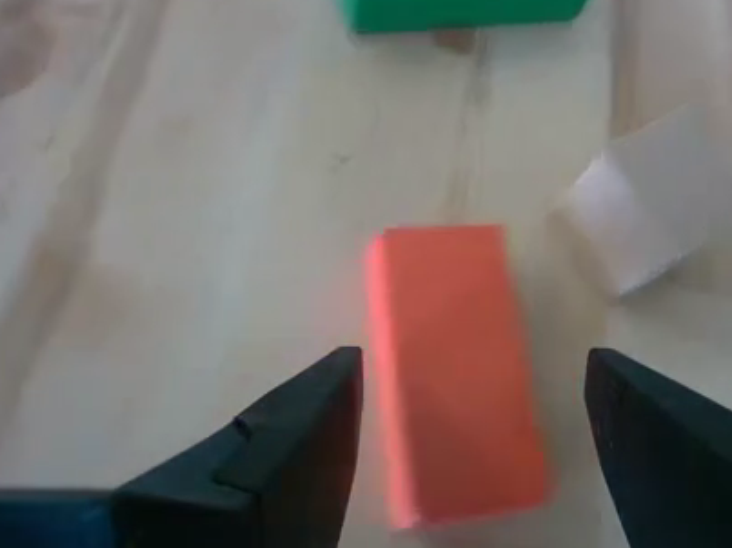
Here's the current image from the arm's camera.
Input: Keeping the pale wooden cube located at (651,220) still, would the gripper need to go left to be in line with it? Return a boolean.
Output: false
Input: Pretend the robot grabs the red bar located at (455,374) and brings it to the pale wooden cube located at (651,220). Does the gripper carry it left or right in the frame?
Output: right
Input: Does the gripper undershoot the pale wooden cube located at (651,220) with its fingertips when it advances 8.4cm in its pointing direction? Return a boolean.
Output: false
